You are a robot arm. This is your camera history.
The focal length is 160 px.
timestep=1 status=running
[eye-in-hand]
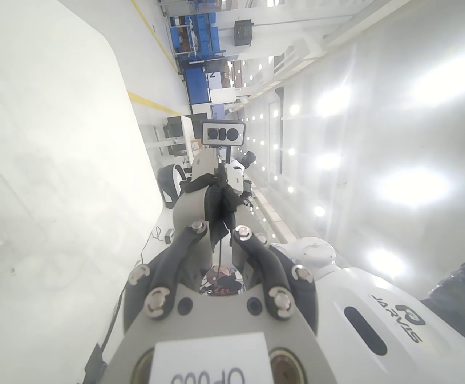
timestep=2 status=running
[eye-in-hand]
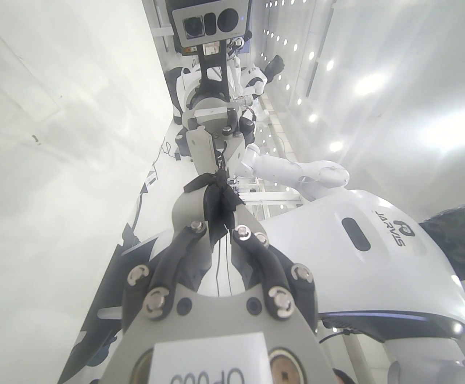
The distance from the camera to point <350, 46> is 379 cm.
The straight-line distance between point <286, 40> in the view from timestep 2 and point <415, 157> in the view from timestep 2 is 497 cm.
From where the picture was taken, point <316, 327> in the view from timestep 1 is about 6 cm away.
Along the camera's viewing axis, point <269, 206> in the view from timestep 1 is 629 cm out.
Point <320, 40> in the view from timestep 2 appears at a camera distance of 446 cm.
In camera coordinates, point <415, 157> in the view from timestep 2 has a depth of 305 cm.
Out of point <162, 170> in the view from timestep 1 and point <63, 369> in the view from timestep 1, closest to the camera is point <63, 369> in the view from timestep 1.
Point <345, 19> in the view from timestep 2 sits 381 cm from the camera.
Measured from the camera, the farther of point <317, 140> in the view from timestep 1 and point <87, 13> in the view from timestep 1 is point <317, 140> in the view from timestep 1.
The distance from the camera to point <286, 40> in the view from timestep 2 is 518 cm.
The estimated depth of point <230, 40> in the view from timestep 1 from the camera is 514 cm.
